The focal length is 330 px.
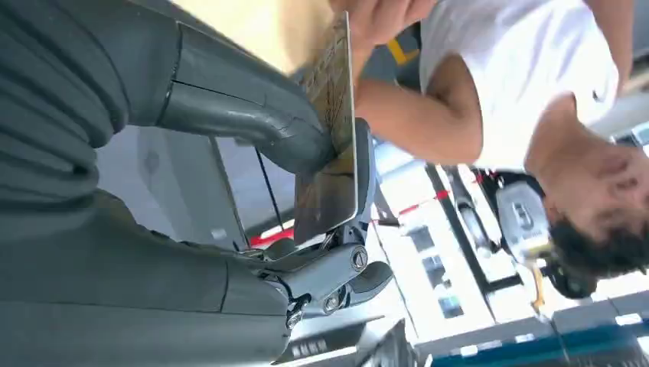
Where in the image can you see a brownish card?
[342, 197]

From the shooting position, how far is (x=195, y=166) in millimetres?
1355

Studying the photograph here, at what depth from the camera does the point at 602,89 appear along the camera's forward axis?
59.9cm

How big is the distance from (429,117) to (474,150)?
12.0 cm

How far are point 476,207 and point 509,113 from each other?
1.30 meters

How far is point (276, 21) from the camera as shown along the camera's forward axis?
1.565 ft

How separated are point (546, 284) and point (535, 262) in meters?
0.11

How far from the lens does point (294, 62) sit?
57.8 centimetres

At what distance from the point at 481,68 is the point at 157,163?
114.9 centimetres

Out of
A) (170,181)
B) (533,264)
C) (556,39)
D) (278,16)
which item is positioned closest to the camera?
(278,16)

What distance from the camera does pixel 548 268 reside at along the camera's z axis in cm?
153.2

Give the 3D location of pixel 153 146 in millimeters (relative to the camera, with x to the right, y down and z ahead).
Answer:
(-667, -153, 1282)

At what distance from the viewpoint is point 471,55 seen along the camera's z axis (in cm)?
61.4

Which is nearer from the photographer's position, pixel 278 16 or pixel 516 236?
pixel 278 16

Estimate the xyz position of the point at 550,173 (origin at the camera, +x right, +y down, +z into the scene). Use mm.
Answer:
(409, -23, 596)

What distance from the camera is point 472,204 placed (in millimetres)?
1806

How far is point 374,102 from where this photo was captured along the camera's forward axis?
1.845 ft

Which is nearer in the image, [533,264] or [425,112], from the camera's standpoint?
[425,112]
